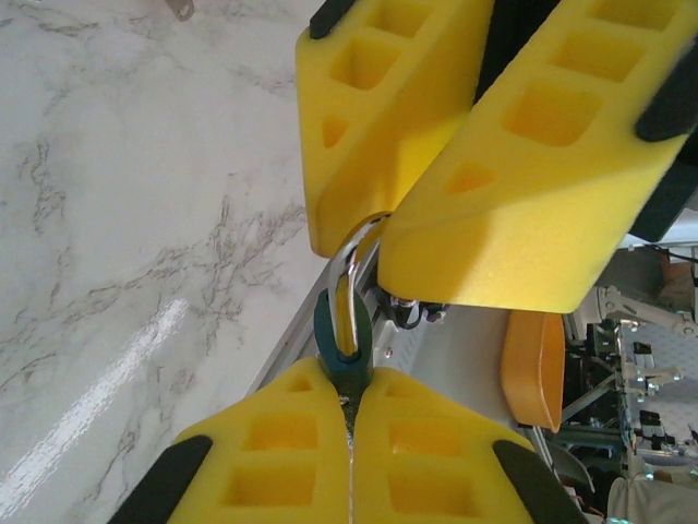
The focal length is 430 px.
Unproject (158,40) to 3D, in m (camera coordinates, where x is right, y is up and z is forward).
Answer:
(-0.109, 0.126, 0.244)

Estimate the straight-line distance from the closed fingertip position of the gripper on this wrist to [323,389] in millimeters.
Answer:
15

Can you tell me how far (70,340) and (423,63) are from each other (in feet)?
0.64

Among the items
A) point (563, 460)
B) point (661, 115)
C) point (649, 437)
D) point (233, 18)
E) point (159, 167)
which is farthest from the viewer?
point (649, 437)

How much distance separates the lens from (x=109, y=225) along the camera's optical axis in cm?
21.0

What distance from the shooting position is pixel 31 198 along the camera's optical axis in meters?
0.18

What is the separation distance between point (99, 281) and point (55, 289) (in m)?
0.02

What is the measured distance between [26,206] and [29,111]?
0.04 meters

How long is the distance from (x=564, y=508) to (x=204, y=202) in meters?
0.24

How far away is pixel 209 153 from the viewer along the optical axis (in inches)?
10.45

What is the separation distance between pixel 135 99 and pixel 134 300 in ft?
0.35

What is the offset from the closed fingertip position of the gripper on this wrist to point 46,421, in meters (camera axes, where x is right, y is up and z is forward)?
(-0.129, -0.039, 0.085)

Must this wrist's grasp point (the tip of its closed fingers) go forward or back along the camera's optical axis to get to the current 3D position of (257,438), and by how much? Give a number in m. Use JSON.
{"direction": "back", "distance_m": 0.024}

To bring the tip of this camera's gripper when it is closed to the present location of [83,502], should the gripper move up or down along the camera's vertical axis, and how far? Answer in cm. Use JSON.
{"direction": "down", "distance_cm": 7.8}

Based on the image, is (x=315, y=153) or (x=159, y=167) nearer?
(x=315, y=153)

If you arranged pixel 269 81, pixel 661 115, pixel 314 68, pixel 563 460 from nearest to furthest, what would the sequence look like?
pixel 661 115 → pixel 314 68 → pixel 269 81 → pixel 563 460

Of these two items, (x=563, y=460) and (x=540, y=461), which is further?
(x=563, y=460)

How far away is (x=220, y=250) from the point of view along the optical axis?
265 millimetres

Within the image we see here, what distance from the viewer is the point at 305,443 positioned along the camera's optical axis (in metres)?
0.07

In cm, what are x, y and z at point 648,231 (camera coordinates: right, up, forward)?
(8.0, 0.8, 11.3)

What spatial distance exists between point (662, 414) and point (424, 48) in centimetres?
445.3

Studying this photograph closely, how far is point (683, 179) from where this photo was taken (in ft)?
0.33

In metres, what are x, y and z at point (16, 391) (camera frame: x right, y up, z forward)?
(-0.135, -0.053, 0.172)

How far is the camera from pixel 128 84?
0.740 feet

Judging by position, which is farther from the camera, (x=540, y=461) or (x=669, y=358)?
(x=669, y=358)

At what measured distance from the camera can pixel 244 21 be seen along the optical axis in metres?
0.30

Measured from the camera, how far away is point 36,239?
184mm
